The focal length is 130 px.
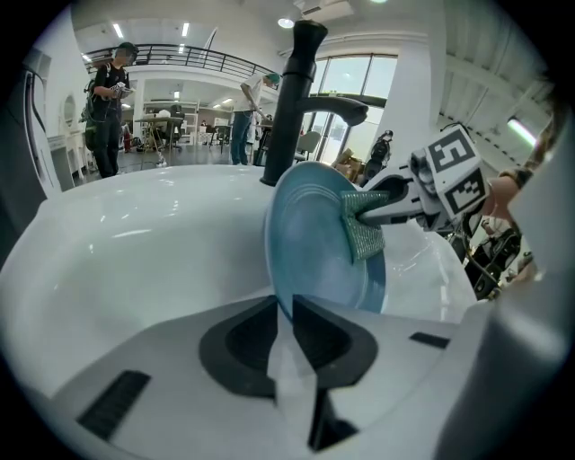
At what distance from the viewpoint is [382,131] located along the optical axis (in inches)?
90.31

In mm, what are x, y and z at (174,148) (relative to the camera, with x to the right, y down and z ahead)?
(-2754, -2036, 2555)

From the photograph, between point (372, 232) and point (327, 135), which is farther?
point (327, 135)

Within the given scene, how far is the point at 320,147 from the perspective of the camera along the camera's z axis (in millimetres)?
3914

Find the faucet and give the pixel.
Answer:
[292,98]

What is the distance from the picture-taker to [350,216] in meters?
0.199

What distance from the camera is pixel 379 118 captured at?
7.894 ft

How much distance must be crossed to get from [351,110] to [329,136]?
466.2 cm

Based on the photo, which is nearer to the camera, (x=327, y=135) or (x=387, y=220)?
(x=387, y=220)

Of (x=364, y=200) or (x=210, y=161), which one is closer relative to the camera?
(x=364, y=200)

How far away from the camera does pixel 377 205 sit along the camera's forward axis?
7.56 inches

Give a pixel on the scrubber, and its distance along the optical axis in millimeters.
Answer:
(365, 236), 200 millimeters

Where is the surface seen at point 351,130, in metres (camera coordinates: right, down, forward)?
(1.920, -2.769, 3.059)

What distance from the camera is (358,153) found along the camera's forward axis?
3.102 meters

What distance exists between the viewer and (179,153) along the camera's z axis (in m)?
2.308

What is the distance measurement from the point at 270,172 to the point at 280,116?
2.97 inches

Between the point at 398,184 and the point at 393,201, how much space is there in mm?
47

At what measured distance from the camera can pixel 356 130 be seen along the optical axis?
297.2 cm

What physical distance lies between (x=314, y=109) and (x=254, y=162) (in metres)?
2.557
